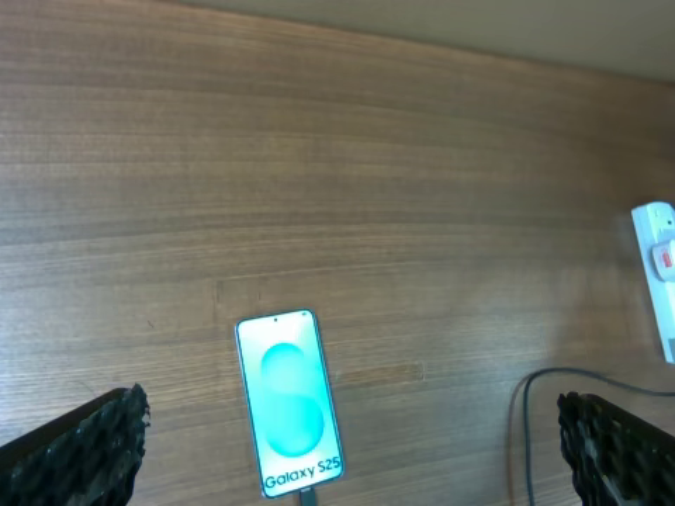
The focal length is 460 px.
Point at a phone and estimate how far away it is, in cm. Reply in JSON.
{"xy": [277, 338], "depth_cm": 39.4}
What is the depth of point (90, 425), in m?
0.080
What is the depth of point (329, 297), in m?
0.427
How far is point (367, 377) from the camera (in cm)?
42.1
